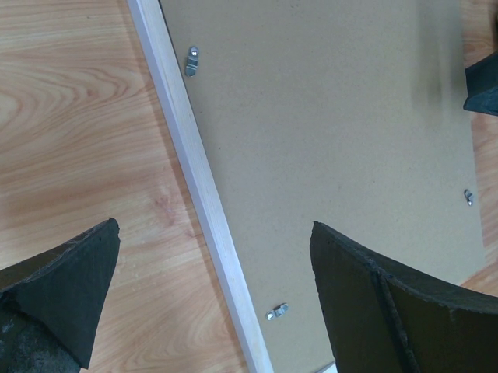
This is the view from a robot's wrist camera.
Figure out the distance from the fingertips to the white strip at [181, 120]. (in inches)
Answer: I estimate 5 inches.
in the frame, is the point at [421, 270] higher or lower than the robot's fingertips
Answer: The point at [421, 270] is lower in the frame.
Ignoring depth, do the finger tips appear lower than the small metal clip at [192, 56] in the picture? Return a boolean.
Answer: True.
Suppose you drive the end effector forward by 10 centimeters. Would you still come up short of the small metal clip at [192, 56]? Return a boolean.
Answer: true
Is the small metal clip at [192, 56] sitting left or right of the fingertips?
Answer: Left, as far as I can tell.
